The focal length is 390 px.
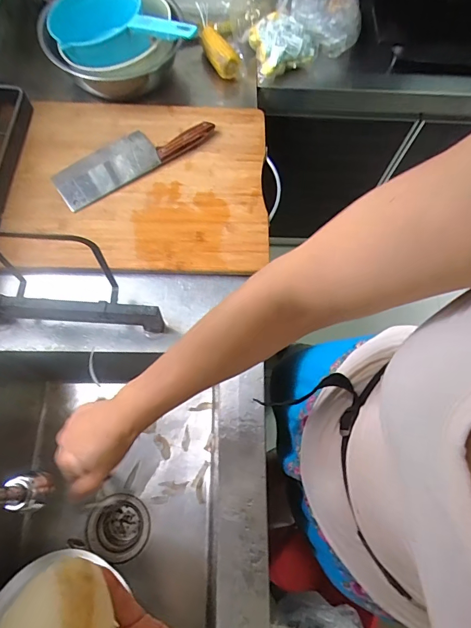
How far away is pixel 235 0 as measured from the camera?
32.18 inches

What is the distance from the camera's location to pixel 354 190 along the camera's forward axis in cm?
121.6

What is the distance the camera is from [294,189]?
1219mm

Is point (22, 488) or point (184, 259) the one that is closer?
point (22, 488)

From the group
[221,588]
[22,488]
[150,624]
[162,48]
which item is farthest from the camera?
[162,48]

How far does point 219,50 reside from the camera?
0.798 metres

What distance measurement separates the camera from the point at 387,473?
294 mm

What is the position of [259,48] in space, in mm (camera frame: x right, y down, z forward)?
(49, -549, 809)

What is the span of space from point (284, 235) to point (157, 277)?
93.9 centimetres

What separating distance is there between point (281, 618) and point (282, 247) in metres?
1.289

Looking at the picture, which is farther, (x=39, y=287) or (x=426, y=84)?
(x=426, y=84)

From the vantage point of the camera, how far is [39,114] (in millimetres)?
734

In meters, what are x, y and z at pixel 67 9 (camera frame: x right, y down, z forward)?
(-0.305, -0.554, 0.712)

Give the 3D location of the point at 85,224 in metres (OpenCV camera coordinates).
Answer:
(-0.258, -0.154, 0.673)

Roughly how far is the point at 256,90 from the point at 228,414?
27.07 inches

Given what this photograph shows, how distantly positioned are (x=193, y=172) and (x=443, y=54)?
23.34 inches

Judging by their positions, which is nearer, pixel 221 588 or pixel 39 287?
pixel 221 588

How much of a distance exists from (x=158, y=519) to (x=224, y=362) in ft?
1.673

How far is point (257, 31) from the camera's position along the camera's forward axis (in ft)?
2.635

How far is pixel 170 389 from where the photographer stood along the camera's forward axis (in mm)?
377

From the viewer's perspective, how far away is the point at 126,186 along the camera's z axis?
706mm

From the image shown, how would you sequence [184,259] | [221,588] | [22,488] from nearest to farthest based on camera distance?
[22,488] → [221,588] → [184,259]

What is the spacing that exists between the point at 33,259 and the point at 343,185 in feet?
2.991
